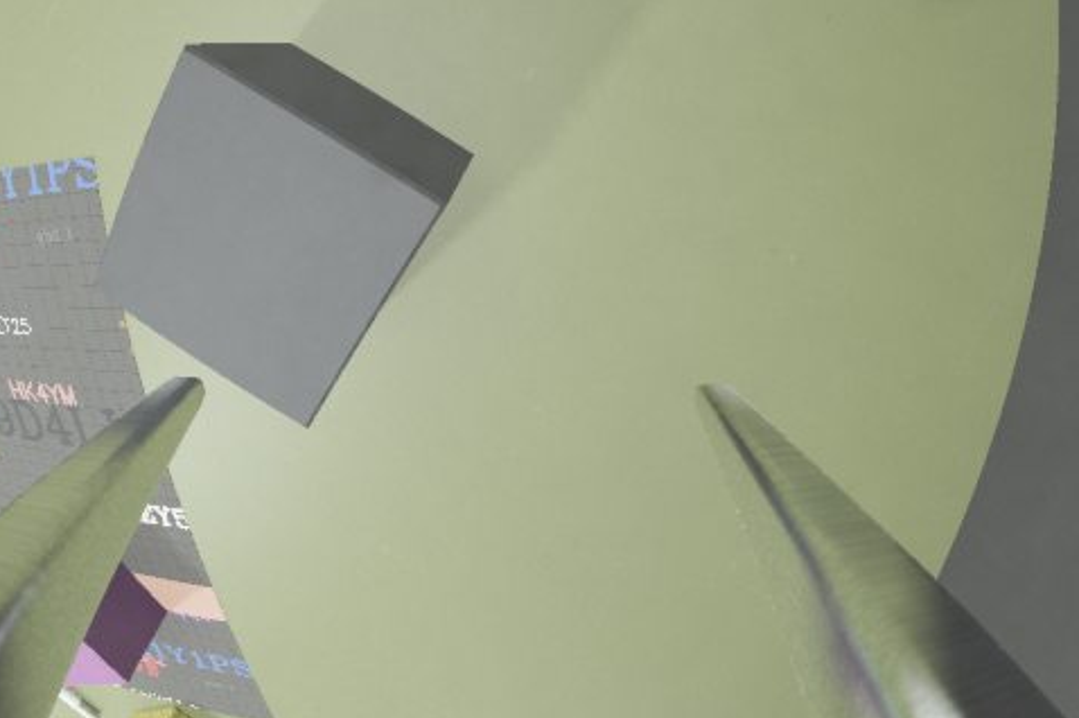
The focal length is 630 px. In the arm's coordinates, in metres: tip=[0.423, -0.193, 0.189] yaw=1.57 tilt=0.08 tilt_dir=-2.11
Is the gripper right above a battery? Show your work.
Battery: pixel (80, 703)
Going straight down, the gripper lands at: (483, 234)
Offset right in the image ≈ -0.280 m
Offset up in the image ≈ -0.330 m
Image right, in the arm's axes = (cos(yaw), sin(yaw)) = (cos(1.57), sin(1.57)) = (0.001, 1.000)
Image up, in the arm's axes = (-sin(yaw), cos(yaw)) = (-1.000, 0.001)
Move = offset right × image right + offset up × image up = -0.280 × (0.001, 1.000) + (-0.330) × (-1.000, 0.001) = (0.330, -0.280) m
Target = tip + move = (0.423, -0.193) + (0.330, -0.280) = (0.753, -0.473) m
Length of the move = √(0.330² + (-0.280)²) = 0.433 m
Lined up (within 0.02 m)? 0.433 ≥ 0.02, so no
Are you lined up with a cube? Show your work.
Cube: pixel (274, 217)
Going straight down, the gripper lands at: (483, 234)
Offset right in the image ≈ -0.037 m
Offset up in the image ≈ 0.021 m
Image right, in the arm's axes = (cos(yaw), sin(yaw)) = (cos(1.57), sin(1.57)) = (0.001, 1.000)
Image up, in the arm's axes = (-sin(yaw), cos(yaw)) = (-1.000, 0.001)
Move = offset right × image right + offset up × image up = -0.037 × (0.001, 1.000) + 0.021 × (-1.000, 0.001) = (-0.021, -0.037) m
Target = tip + move = (0.423, -0.193) + (-0.021, -0.037) = (0.402, -0.230) m
Length of the move = √((-0.021)² + (-0.037)²) = 0.043 m
Lined up (within 0.02 m)? 0.043 ≥ 0.02, so no
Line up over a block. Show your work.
Block: pixel (118, 633)
Going straight down, the gripper lands at: (483, 234)
Offset right in the image ≈ -0.164 m
Offset up in the image ≈ -0.177 m
Image right, in the arm's axes = (cos(yaw), sin(yaw)) = (cos(1.57), sin(1.57)) = (0.001, 1.000)
Image up, in the arm's axes = (-sin(yaw), cos(yaw)) = (-1.000, 0.001)
Move = offset right × image right + offset up × image up = -0.164 × (0.001, 1.000) + (-0.177) × (-1.000, 0.001) = (0.177, -0.164) m
Target = tip + move = (0.423, -0.193) + (0.177, -0.164) = (0.600, -0.357) m
Length of the move = √(0.177² + (-0.164)²) = 0.241 m
Already lined up (within 0.02 m)? 0.241 ≥ 0.02, so no
